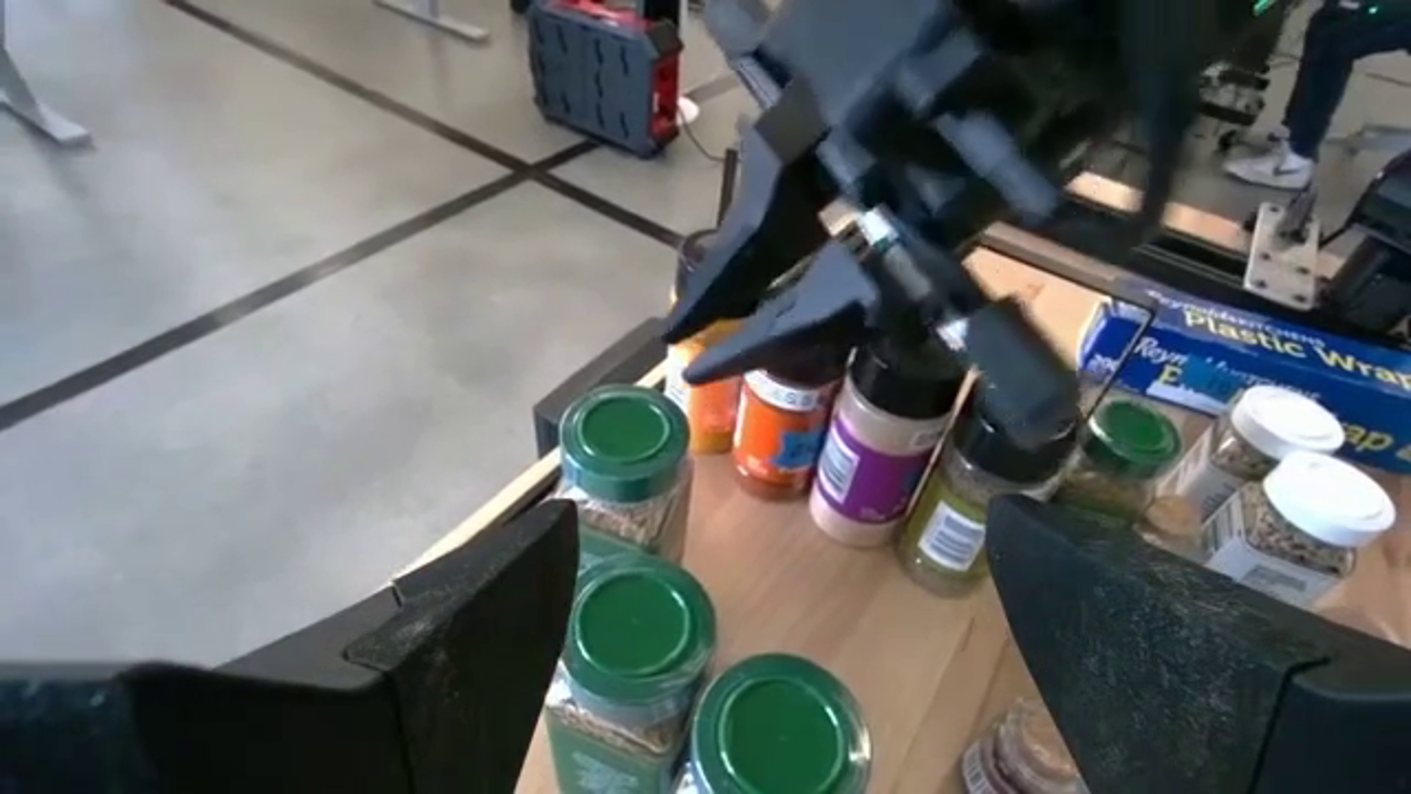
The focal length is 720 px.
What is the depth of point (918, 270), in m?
0.21
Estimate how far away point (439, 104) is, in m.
2.66
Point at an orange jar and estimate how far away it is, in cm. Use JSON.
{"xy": [777, 431], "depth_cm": 32.7}
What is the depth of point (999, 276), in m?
0.61
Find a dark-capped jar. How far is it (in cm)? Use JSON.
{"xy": [968, 497], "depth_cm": 28.7}
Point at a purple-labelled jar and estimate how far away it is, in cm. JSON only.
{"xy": [869, 462], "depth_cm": 30.3}
